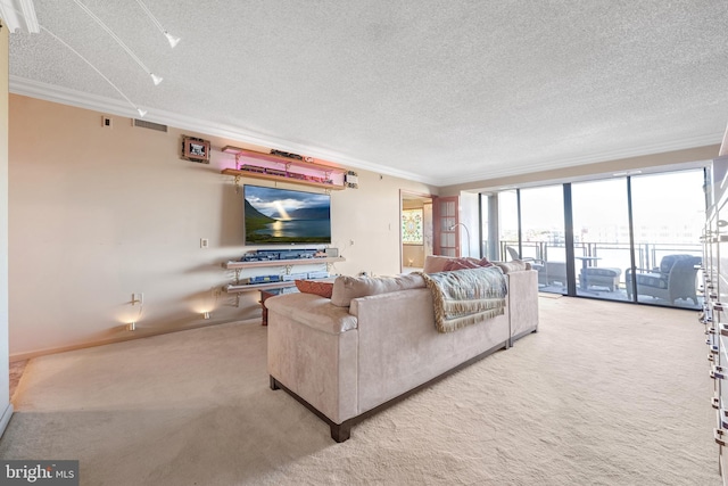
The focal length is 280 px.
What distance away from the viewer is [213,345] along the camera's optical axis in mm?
2936

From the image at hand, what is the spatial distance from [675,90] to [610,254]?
3303 mm

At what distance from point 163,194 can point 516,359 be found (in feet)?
13.6

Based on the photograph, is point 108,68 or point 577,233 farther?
point 577,233

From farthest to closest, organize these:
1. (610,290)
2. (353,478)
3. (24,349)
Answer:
(610,290), (24,349), (353,478)

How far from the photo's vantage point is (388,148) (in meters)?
4.55

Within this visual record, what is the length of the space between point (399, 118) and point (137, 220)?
322 cm

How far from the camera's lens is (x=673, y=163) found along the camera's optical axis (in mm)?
4176

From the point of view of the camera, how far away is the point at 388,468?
1.36 meters

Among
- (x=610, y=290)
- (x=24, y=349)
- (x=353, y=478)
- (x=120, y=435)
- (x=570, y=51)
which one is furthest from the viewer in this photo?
(x=610, y=290)

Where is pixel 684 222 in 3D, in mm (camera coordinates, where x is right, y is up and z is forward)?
(5019, 321, 4441)

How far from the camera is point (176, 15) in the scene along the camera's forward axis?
185 centimetres

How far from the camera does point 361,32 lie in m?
1.99

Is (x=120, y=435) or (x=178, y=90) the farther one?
(x=178, y=90)

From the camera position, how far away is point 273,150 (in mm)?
4102

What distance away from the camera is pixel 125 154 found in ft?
10.2

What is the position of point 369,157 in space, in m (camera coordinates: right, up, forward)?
(0.09, 1.53, 5.07)

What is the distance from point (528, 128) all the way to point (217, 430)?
4432 mm

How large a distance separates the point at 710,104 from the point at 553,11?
275cm

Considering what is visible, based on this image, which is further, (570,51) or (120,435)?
(570,51)

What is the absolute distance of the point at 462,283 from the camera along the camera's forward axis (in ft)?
7.41

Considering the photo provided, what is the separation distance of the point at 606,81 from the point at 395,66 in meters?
1.96

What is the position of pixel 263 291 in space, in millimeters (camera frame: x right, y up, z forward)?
(-1316, -640, 3705)
